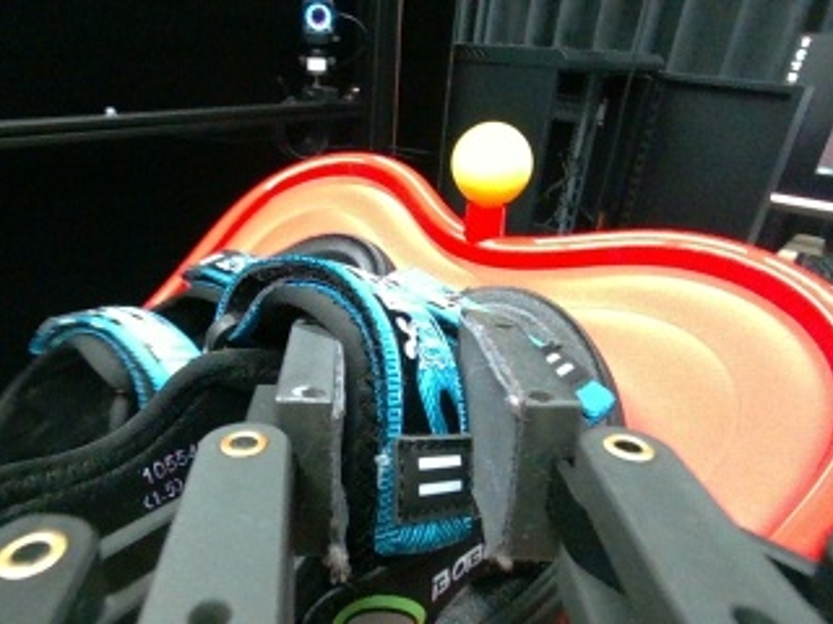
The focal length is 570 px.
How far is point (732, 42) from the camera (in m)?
1.547
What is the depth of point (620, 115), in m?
1.615
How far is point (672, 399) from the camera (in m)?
0.182
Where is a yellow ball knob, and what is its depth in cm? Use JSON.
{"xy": [493, 162], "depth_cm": 22.6}
